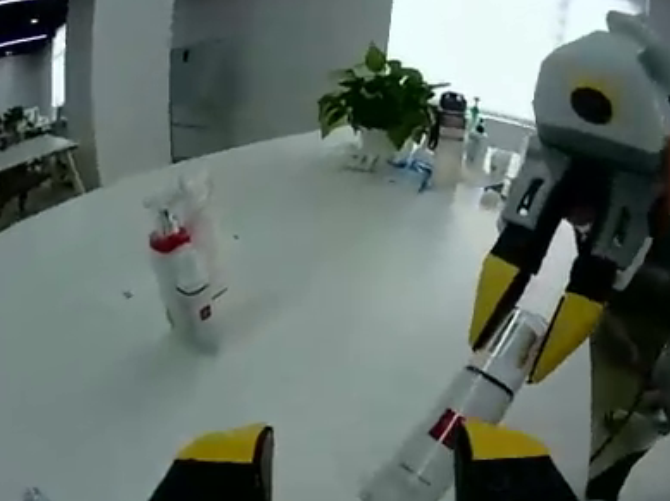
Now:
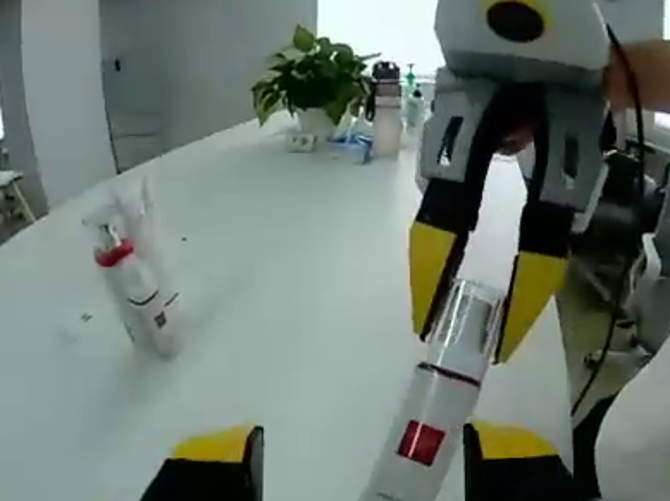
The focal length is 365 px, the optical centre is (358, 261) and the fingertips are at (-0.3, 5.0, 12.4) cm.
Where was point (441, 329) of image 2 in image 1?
[492, 344]
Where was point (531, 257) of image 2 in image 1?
[575, 298]
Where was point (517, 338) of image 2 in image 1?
[552, 365]
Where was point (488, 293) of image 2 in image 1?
[535, 323]
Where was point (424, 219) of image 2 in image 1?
[498, 253]
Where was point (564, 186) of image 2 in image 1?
[612, 245]
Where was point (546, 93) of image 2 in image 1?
[611, 169]
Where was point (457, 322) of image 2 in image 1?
[506, 340]
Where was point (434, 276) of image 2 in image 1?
[495, 298]
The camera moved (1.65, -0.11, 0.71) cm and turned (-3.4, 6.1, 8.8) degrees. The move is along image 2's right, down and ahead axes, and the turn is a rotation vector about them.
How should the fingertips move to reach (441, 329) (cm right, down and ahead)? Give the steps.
Same point in image 1: (492, 344)
Lens distortion: too large to triangulate
Estimated depth ≈ 14.4 cm
Right of the camera ≈ 3.4 cm
Down from the camera ≈ 2.8 cm
From the fingertips = (right, down, depth) - fingertips = (3.4, 2.8, 14.4) - (-0.3, 5.0, 12.4) = (3.7, -2.2, 2.0) cm
Between the fingers? no
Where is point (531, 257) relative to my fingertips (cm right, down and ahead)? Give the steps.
Same point in image 1: (575, 298)
Lens distortion: too large to triangulate
Estimated depth ≈ 13.3 cm
Right of the camera ≈ 6.8 cm
Down from the camera ≈ -0.2 cm
From the fingertips = (right, down, depth) - fingertips = (6.8, -0.2, 13.3) - (-0.3, 5.0, 12.4) = (7.1, -5.2, 0.9) cm
Between the fingers? no
